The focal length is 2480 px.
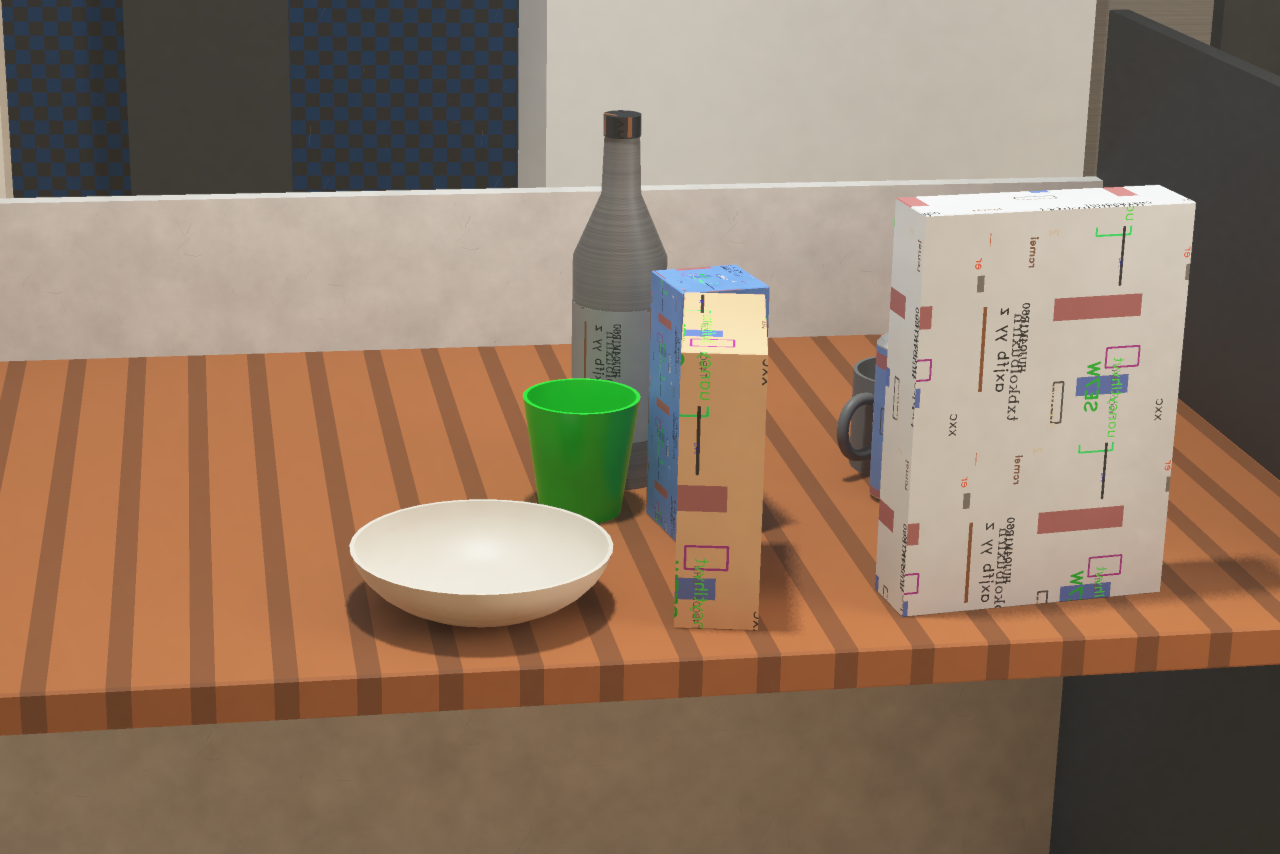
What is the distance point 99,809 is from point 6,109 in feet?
4.860

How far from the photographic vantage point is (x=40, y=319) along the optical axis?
230.1cm

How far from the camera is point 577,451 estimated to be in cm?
190.2

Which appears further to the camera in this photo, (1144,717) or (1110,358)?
(1144,717)

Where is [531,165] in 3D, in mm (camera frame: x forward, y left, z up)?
(4040, 177, 427)

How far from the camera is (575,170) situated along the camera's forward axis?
3880mm

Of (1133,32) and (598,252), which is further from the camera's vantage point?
(1133,32)

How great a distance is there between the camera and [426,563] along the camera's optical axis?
181.5cm

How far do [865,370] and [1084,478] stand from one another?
349 mm

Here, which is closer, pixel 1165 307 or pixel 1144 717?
pixel 1165 307

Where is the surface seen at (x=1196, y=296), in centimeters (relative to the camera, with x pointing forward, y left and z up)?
(222.0, -49.9, 11.7)

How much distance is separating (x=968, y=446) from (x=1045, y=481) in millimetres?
69

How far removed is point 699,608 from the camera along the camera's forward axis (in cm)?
173.3

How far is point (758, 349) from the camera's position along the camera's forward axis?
168.3 cm

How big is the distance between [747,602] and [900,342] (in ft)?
0.692

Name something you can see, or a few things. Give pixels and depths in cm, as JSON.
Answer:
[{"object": "box", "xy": [1031, 396], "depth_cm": 173.9}, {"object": "bowl", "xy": [481, 560], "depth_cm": 182.8}]

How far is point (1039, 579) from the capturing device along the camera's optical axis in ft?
5.864

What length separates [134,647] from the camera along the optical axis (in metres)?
1.689
